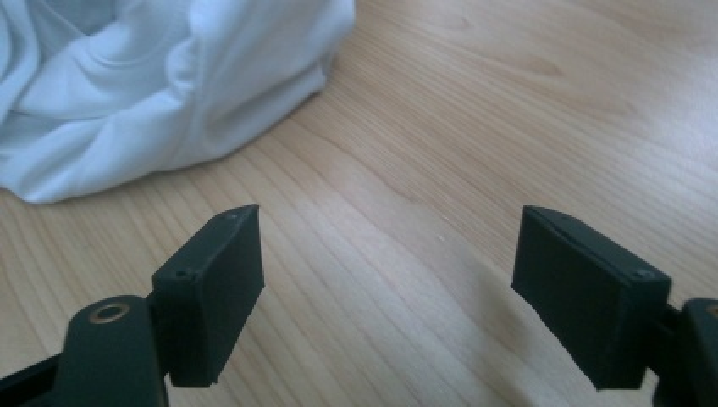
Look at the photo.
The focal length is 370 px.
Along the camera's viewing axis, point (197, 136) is 13.2 cm out.
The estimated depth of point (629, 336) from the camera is 6.4 cm.
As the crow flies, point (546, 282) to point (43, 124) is 17.9 cm.
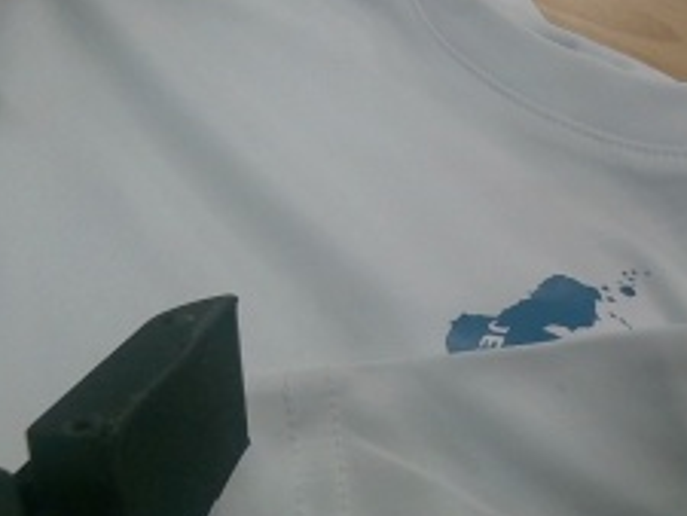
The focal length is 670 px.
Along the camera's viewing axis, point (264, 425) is 12.7 cm out.
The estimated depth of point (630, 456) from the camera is 11.3 cm.
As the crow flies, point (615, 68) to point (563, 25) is 2.3 cm.
